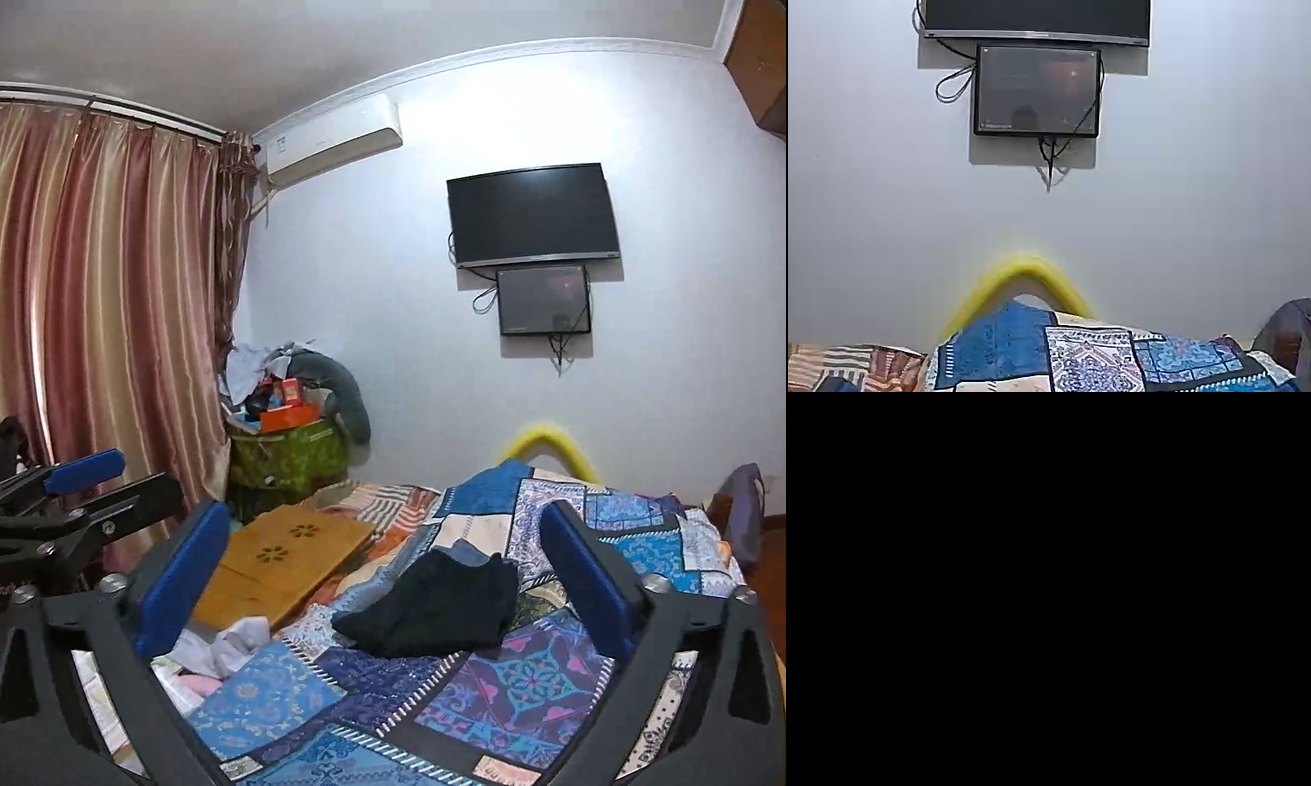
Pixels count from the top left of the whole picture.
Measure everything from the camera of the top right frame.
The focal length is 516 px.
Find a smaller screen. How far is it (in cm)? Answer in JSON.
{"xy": [1036, 92], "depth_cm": 154.9}
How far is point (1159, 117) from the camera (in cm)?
169.3
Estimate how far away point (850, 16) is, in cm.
147.0
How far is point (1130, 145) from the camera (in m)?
1.70
